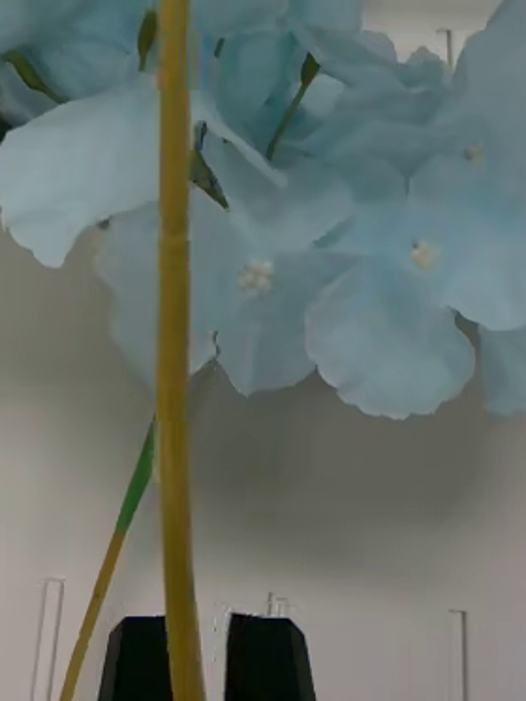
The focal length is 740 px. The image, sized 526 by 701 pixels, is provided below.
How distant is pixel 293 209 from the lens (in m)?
0.14

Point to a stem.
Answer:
(173, 233)

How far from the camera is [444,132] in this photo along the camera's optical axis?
146 millimetres

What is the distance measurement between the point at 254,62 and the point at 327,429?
105 mm

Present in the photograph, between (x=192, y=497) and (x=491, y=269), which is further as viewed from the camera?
(x=192, y=497)

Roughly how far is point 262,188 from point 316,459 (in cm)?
9.2

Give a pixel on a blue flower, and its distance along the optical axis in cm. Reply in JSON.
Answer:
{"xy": [329, 233], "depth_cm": 14.4}

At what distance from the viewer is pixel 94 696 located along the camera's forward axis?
196 millimetres

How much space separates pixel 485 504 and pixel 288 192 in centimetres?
11.3

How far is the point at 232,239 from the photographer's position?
0.467ft

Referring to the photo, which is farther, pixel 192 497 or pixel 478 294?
pixel 192 497

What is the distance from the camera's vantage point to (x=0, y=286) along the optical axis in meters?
0.21

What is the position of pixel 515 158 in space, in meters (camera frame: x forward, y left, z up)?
(0.148, -0.051, 0.039)

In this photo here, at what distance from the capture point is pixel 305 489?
0.21 metres

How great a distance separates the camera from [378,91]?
14.6cm

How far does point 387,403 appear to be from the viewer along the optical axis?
143 mm

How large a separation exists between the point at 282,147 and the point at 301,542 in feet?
0.36

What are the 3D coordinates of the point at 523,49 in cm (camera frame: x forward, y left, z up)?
(15.1, -5.4, 6.3)
